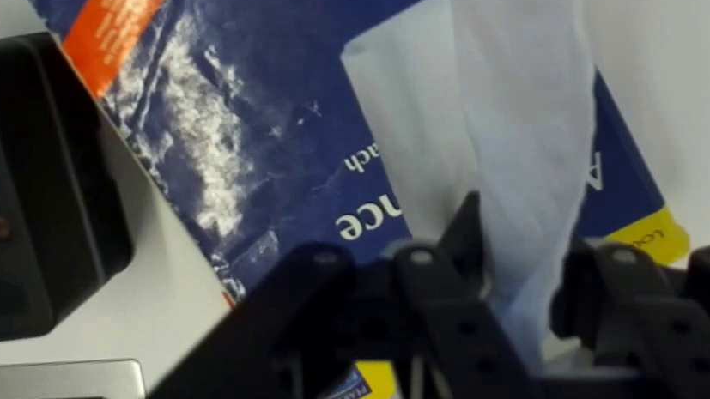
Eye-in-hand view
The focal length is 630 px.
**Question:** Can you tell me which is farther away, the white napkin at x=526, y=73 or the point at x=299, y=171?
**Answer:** point at x=299, y=171

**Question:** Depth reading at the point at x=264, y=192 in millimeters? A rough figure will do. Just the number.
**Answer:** 265

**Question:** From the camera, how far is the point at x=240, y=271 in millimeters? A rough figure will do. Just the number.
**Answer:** 275

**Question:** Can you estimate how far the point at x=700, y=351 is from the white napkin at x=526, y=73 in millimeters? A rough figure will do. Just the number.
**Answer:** 67

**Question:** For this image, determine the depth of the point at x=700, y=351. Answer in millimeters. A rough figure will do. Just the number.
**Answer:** 89

